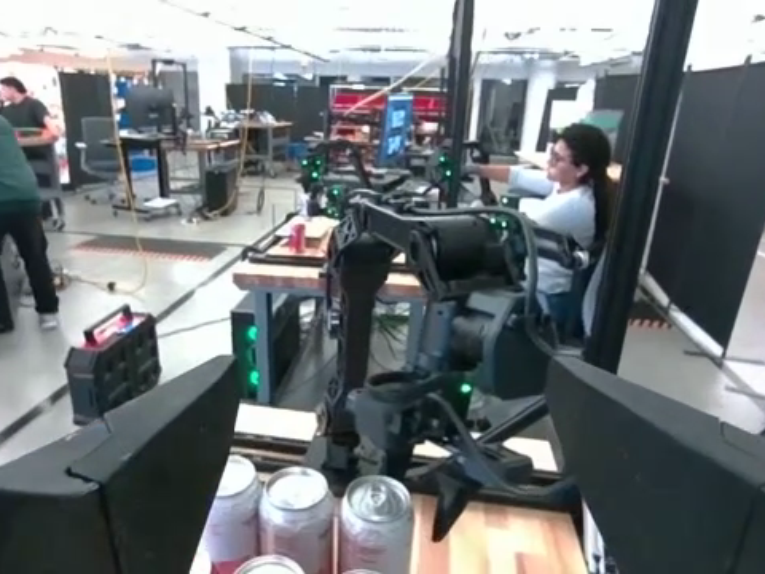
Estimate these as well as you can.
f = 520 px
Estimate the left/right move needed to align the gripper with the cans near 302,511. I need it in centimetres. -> Best guess: 5.3 centimetres left.
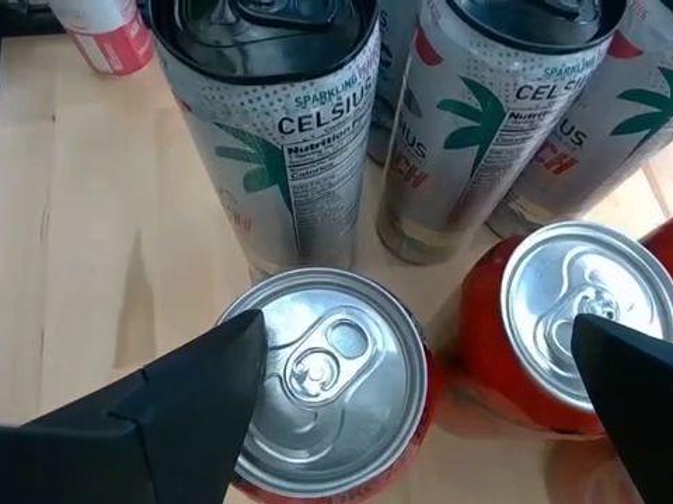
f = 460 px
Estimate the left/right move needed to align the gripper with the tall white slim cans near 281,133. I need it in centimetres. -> Best guess: 3.7 centimetres left.
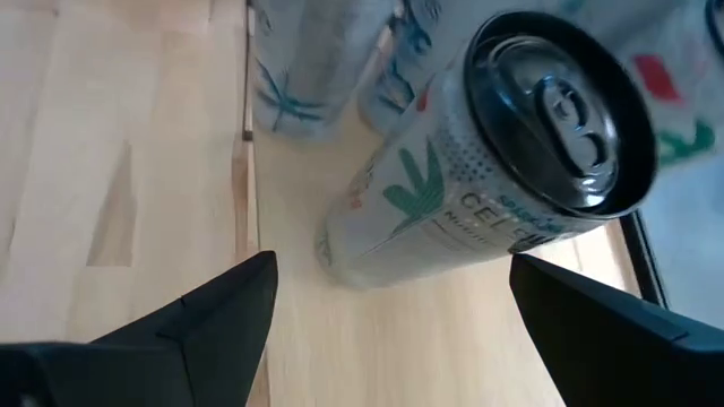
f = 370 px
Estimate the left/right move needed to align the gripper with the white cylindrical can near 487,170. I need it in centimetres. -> Best guess: 1.9 centimetres right.
